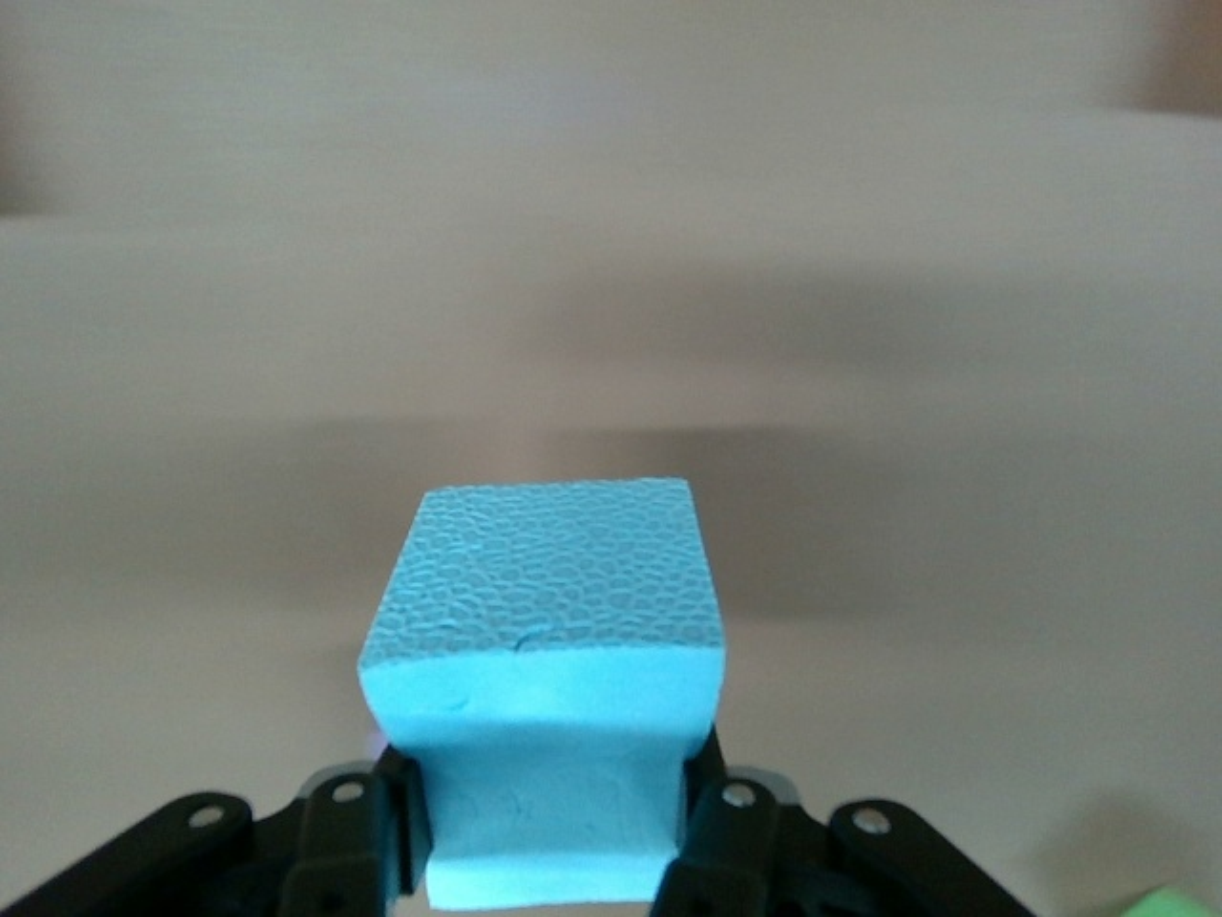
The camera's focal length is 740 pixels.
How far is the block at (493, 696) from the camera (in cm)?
11.9
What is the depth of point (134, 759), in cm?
32.6
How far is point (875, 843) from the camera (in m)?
0.10
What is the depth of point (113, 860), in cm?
9.9
